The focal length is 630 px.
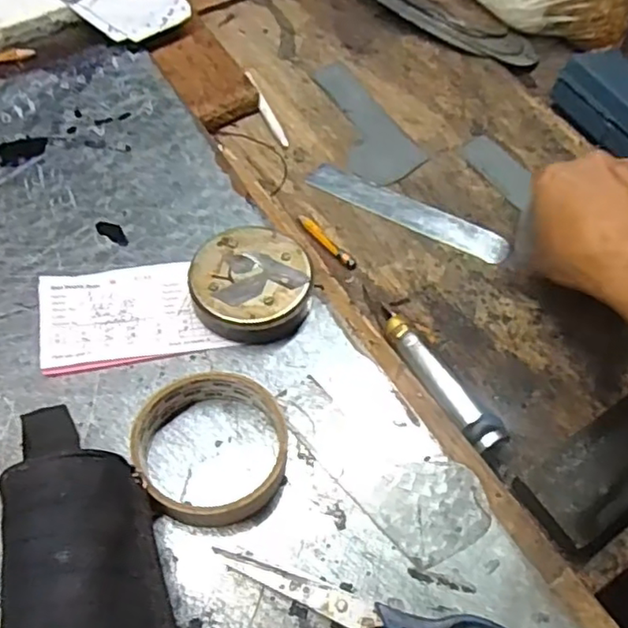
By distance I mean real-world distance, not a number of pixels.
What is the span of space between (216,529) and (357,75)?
0.422 m

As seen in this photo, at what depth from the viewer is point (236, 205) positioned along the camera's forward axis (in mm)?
455

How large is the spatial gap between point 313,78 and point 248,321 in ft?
0.943

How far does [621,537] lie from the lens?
36.4 centimetres

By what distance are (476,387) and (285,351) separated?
12.7 cm

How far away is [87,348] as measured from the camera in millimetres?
377

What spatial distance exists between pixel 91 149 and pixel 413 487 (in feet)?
1.119

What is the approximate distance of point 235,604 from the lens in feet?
0.976

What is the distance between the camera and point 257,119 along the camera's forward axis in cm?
54.8

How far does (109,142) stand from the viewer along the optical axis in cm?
48.5

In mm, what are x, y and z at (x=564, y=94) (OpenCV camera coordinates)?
(205, -175, 573)

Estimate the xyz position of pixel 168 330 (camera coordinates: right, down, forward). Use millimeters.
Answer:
(-94, 14, 394)

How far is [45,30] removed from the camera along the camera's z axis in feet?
1.764

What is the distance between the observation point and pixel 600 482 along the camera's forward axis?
1.192 feet

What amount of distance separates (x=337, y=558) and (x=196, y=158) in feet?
1.003

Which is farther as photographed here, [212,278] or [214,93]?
[214,93]

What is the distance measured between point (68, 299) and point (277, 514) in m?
0.194

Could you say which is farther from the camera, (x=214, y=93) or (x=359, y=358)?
(x=214, y=93)

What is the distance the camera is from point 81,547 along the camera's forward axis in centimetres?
24.8

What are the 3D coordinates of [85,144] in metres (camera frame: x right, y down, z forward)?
(-0.174, -0.122, 0.484)
